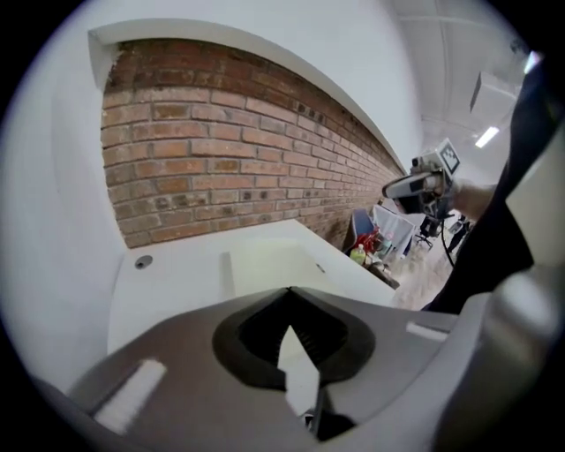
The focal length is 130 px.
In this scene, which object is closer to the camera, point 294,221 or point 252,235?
point 252,235

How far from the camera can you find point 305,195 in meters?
0.751

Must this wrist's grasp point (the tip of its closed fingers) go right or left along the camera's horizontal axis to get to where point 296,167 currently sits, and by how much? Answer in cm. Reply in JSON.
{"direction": "right", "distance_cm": 4.6}

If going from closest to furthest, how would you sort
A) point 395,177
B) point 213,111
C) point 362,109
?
1. point 213,111
2. point 362,109
3. point 395,177

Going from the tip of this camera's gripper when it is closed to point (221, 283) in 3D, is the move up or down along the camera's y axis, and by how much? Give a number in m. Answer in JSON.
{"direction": "down", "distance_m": 0.116}

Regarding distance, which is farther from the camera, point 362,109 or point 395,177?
point 395,177

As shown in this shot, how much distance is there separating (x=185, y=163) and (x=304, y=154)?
1.690 feet

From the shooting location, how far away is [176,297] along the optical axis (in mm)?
255

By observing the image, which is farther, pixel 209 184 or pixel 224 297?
pixel 209 184

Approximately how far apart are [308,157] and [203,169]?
49.6 centimetres

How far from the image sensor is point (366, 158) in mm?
1007

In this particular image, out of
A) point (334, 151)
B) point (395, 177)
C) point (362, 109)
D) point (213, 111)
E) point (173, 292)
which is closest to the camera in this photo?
point (173, 292)

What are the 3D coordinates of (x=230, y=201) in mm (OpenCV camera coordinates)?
(-220, -88, 512)

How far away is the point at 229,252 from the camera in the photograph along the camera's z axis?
1.474ft

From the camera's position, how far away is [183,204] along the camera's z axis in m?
0.401

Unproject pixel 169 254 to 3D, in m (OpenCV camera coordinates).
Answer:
(-0.395, 0.108, 0.366)

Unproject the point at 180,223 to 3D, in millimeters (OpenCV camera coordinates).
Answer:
(-390, 2, 421)

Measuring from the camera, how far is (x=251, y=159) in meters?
0.481

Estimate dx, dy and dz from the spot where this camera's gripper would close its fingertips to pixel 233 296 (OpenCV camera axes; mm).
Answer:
(-142, 136, 197)

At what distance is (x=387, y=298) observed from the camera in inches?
13.46

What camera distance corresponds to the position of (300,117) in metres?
0.507

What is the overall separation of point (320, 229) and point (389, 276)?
0.638 metres

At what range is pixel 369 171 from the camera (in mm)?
1143

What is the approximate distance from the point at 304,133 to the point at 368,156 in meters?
0.828

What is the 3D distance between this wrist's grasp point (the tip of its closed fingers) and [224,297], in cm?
28.4

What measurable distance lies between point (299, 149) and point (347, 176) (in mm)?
530

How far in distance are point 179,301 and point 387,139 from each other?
4.929ft
